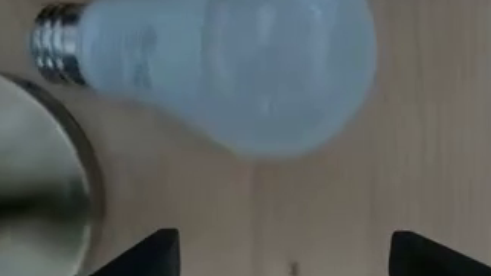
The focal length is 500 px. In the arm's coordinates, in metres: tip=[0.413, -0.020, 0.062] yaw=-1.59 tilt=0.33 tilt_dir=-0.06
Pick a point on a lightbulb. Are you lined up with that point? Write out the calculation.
Lightbulb: at (235, 44)
Where the gripper would land: (259, 206)
Offset right in the picture ~ -0.009 m
Offset up in the picture ~ 0.048 m
Picture right, in the arm's axes = (cos(yaw), sin(yaw)) = (cos(-1.59), sin(-1.59)) = (-0.019, -1.000)
Picture up, in the arm's axes = (-sin(yaw), cos(yaw)) = (1.000, -0.019)
Move = offset right * picture right + offset up * picture up = -0.009 * (-0.019, -1.000) + 0.048 * (1.000, -0.019) = (0.048, 0.008) m
New position = tip + move = (0.413, -0.020) + (0.048, 0.008) = (0.461, -0.012) m
Distance to move = sqrt(0.048**2 + 0.008**2) = 0.049 m
Lined up (within 0.02 m)? 0.049 >= 0.02, so no
